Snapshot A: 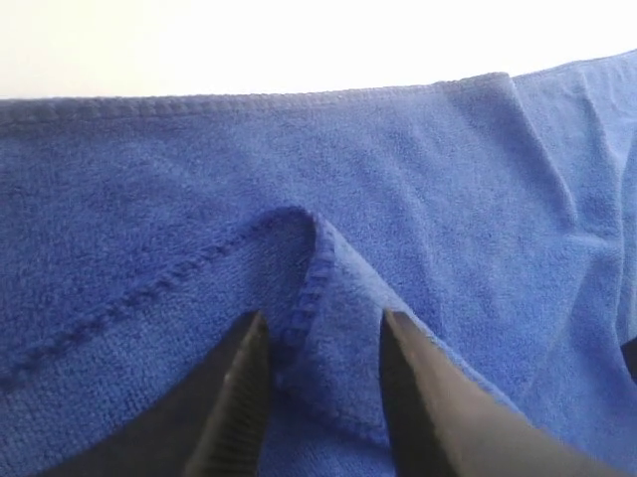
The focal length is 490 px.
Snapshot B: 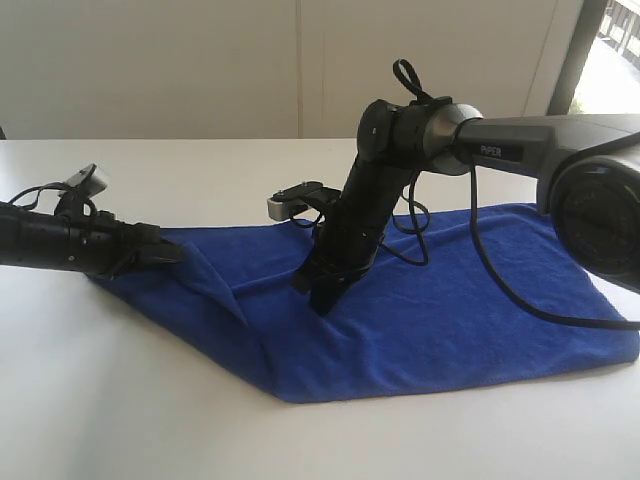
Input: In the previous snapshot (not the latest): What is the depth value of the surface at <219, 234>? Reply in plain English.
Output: The camera is 13.5 cm from the surface at <219, 234>.
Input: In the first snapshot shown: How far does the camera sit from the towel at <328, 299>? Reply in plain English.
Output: It's about 12.9 cm away.
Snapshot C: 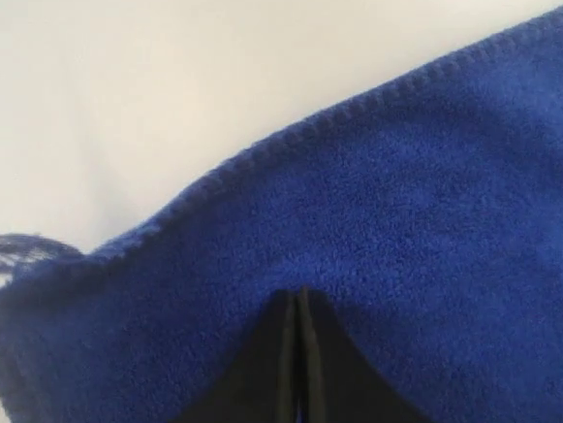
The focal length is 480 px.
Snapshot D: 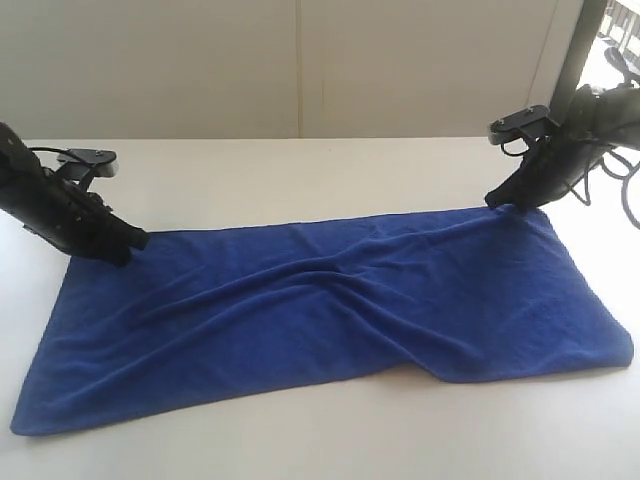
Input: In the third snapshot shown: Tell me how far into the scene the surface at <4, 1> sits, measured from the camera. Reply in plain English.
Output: 12.4 cm.
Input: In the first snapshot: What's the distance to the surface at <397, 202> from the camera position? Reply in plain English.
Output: Depth: 18.3 cm.
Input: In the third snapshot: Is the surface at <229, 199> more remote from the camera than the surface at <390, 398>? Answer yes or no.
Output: Yes.
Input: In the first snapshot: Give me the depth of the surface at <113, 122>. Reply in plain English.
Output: It's roughly 12.8 cm from the lens.
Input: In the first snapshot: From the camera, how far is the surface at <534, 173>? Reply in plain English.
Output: Looks like 24.4 cm.
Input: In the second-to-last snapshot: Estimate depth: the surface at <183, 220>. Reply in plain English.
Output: About 11.8 cm.
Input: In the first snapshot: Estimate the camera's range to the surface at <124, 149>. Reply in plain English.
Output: It's 12.7 cm away.
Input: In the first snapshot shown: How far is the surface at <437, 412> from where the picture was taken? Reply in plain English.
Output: Maybe 8.7 cm.
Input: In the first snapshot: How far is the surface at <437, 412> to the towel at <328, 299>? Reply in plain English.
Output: roughly 4.8 cm
